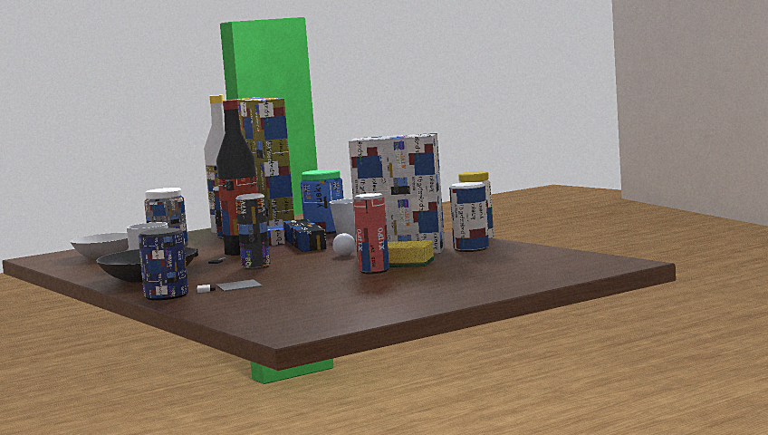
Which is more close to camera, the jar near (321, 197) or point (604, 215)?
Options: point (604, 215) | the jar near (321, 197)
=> the jar near (321, 197)
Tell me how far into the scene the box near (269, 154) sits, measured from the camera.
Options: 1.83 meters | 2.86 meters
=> 2.86 meters
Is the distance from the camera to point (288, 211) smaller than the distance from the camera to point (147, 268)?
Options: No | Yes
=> No
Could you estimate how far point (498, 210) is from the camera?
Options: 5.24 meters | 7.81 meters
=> 7.81 meters
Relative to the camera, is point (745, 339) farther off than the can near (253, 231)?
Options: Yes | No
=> Yes
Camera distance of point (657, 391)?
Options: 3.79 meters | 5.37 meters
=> 3.79 meters
